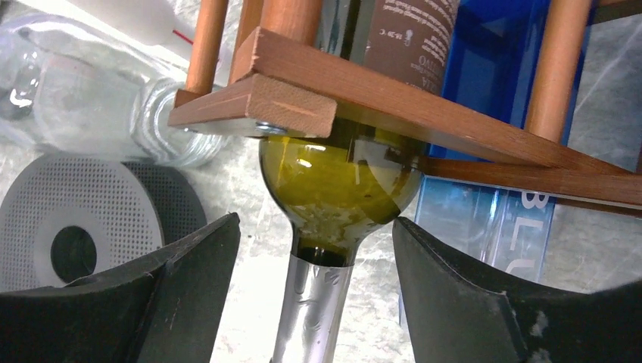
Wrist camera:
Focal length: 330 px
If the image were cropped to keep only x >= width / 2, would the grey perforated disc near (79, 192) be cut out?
Yes.
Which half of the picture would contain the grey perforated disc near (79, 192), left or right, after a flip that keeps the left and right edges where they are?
Left.
